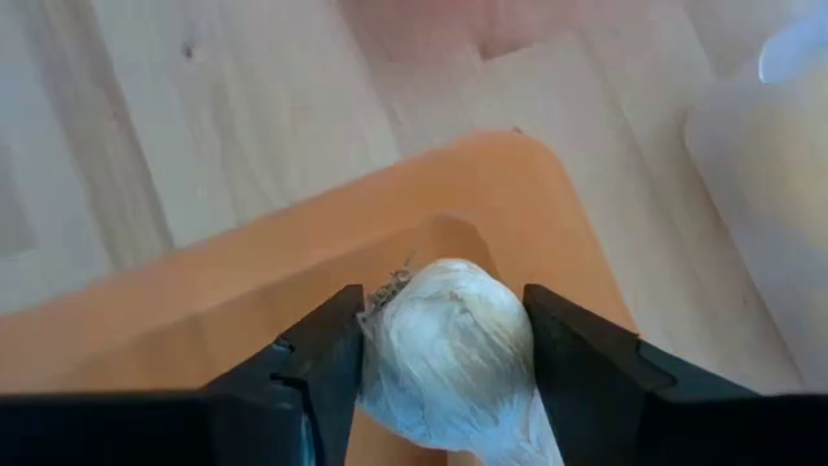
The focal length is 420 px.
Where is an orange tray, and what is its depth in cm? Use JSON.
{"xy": [427, 209], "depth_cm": 16.8}
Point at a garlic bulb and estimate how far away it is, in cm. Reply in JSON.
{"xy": [446, 356], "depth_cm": 9.1}
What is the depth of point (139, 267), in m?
0.164
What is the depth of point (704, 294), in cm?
17.2
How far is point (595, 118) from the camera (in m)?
0.177
